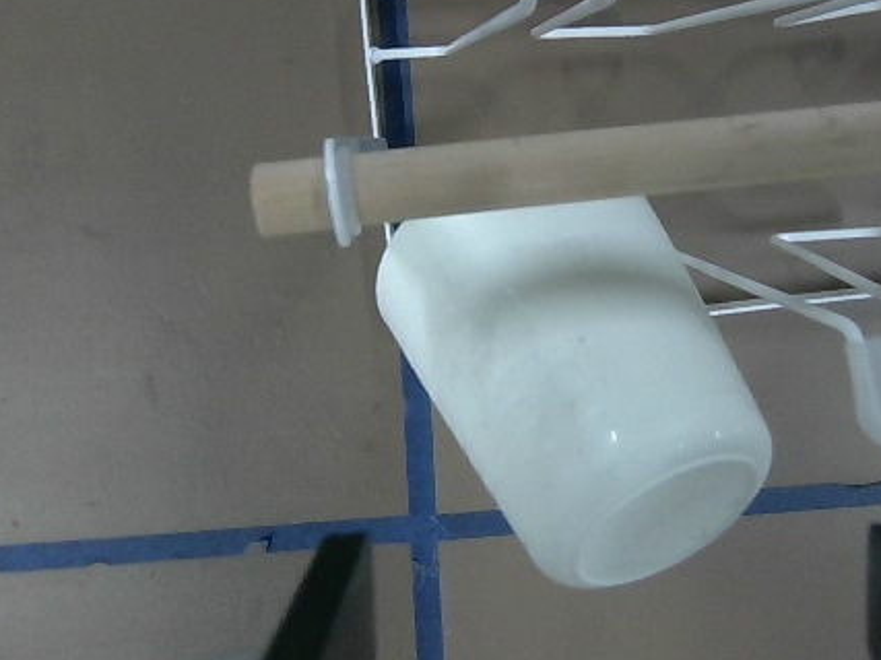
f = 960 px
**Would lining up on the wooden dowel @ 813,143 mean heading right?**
yes

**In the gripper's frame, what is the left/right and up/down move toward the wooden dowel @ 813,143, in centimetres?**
right 3.8 cm, then up 6.9 cm

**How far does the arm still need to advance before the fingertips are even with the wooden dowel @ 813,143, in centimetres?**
around 2.6 cm

